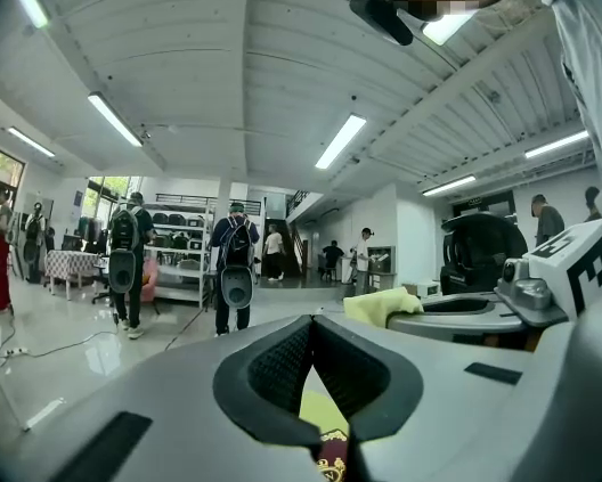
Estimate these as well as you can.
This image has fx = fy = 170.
Q1. Tell me how far into the scene pixel (265, 300) sits, measured from the camera. In m, please.
A1. 3.9 m

Q2. What's the depth of pixel (287, 305) in this frame, in m?
A2. 3.6 m

Q3. What's the straight distance from pixel (450, 156) over to pixel (240, 236), in m?
A3. 4.0 m

Q4. how far away is pixel (198, 147) from the camera in this shot
In m, please.
A4. 2.8 m

Q5. Pixel (381, 212) and pixel (339, 221): which of them is farther from the lens?
A5. pixel (339, 221)

Q6. I need the depth offset of pixel (450, 156) relative to pixel (240, 236), please. In m, please.
A6. 0.6 m

Q7. Quick check: how far is pixel (339, 221) from pixel (198, 147), in m?
A7. 4.5 m

Q8. Tell me the distance between pixel (265, 300) and pixel (287, 305). In m, please.
A8. 0.6 m

